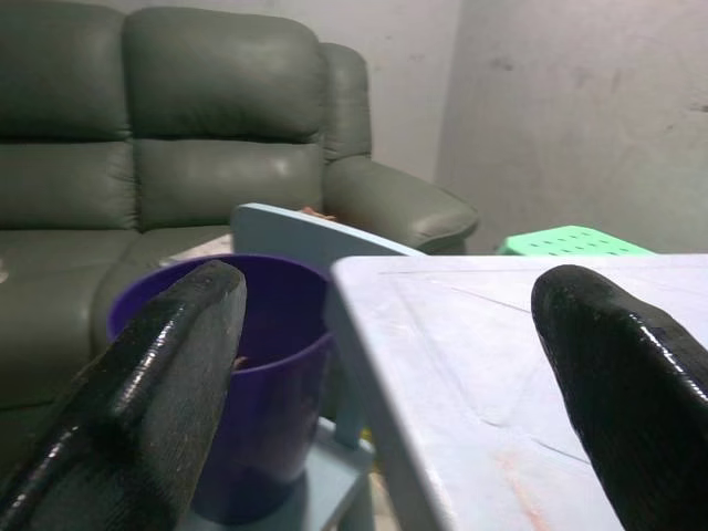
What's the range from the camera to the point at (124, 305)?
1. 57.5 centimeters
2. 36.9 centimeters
1
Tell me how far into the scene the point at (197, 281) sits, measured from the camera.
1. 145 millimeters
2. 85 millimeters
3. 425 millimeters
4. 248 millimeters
2
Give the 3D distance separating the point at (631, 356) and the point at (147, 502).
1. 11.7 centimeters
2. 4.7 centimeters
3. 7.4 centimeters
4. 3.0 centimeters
3
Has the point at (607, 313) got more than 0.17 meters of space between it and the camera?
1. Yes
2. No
2
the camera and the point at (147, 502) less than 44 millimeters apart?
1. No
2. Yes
1
